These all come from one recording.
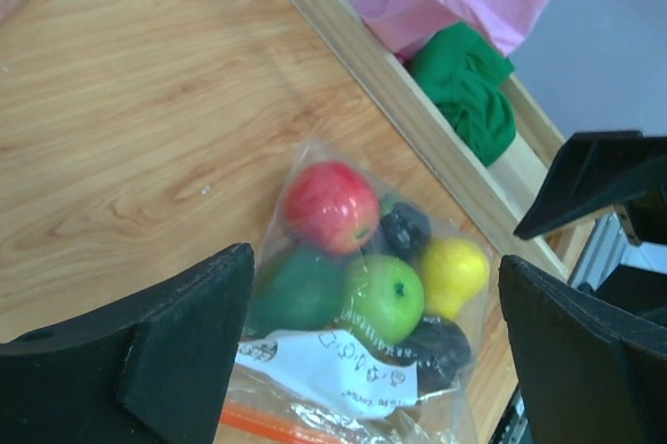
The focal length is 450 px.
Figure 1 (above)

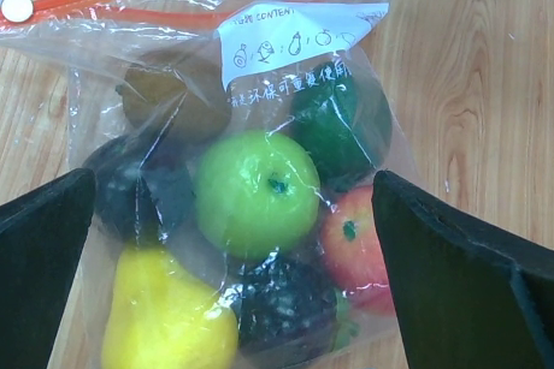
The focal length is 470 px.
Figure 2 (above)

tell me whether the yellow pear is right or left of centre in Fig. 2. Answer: left
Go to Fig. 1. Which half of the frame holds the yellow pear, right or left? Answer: right
